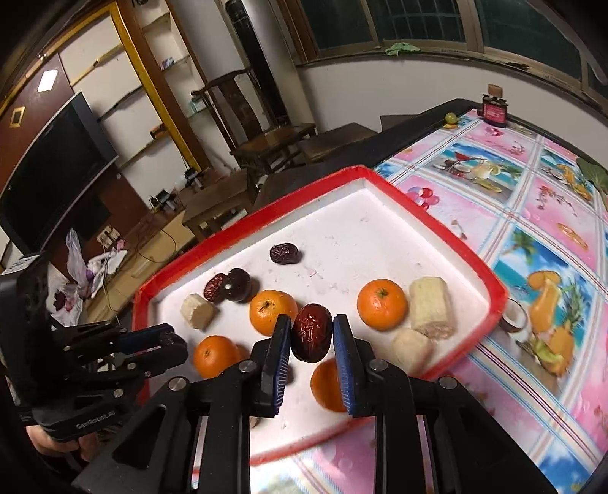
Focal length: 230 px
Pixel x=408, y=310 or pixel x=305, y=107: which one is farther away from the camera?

Pixel x=305, y=107.

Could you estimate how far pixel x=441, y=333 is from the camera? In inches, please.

~5.3 in.

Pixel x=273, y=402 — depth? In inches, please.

~2.7 in.

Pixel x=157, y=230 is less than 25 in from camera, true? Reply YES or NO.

NO.

